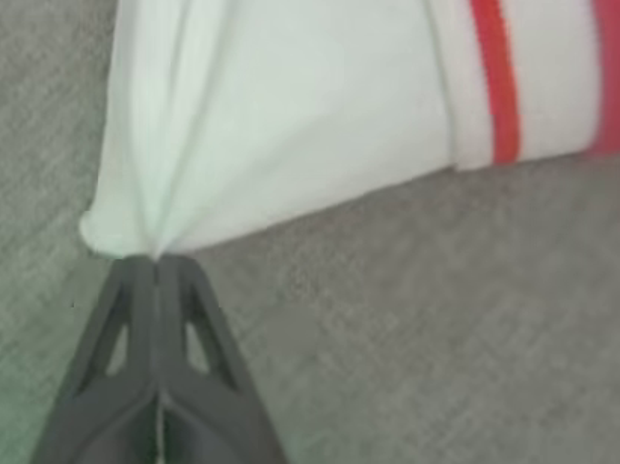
(1) what is distance of the surface at 353,389 to the camera
I need it in centimetres. Roughly is fine. Number only.
Solution: 12
(2) How far do you reckon the surface at 29,421 is from the surface at 328,229? I need it in centimetres. Roughly is fine. Number only.
Solution: 6
(3) How far off is the surface at 605,21 from the surface at 239,279? I need it in centimetres. Roughly is fine. Number only.
Solution: 6
(4) From where this photo was taken, how far away is the surface at 605,21? I need it in centimetres. Roughly is fine. Number only.
Solution: 11
(5) Straight-line distance, the surface at 459,311 to the surface at 353,389? I need it in centimetres. Roughly is fine. Number only.
Solution: 2
(6) What depth does the camera see the surface at 411,381 at? I need it in centimetres. Roughly is fine. Number only.
Solution: 12
